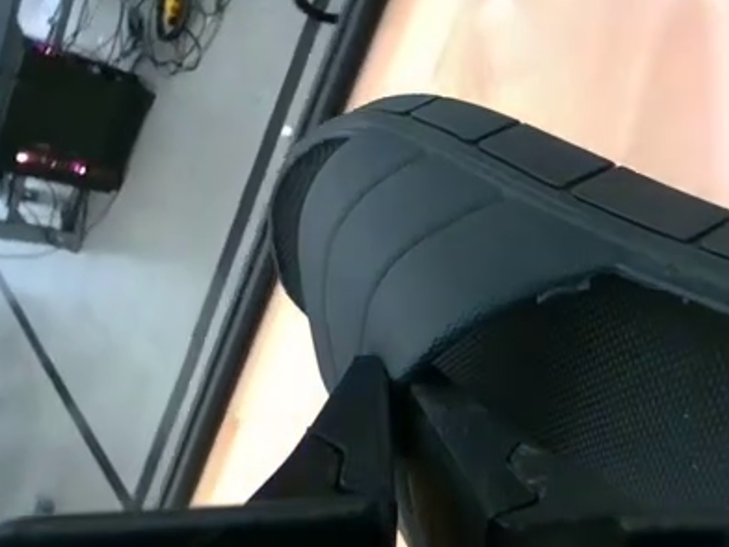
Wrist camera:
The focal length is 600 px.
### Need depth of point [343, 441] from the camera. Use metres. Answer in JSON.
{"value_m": 0.073}

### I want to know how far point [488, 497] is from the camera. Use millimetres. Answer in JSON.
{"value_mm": 61}

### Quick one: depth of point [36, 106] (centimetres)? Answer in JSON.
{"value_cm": 208.7}

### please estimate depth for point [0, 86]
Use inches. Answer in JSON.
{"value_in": 79.1}

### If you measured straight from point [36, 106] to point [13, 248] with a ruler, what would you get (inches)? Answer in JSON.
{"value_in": 51.5}

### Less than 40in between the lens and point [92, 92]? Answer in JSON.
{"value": false}

